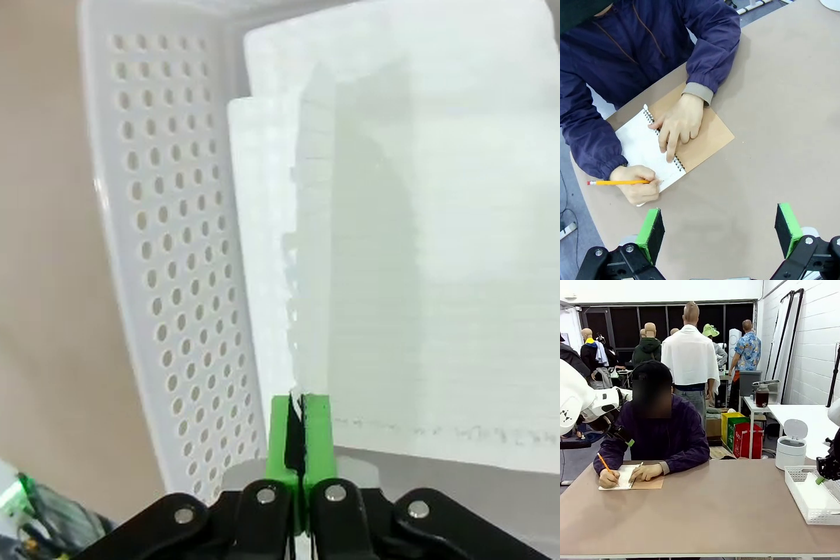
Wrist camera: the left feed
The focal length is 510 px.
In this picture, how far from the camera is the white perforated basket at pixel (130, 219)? I'd say 7.6 in.
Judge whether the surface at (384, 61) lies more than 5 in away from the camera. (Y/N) Y
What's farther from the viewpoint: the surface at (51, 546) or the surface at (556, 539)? The surface at (51, 546).
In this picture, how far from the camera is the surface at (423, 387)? 8.8 in.
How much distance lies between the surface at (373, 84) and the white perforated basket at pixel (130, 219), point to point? Best guess: 4.3 in.
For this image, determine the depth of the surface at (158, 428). Maybe 8.4 in.
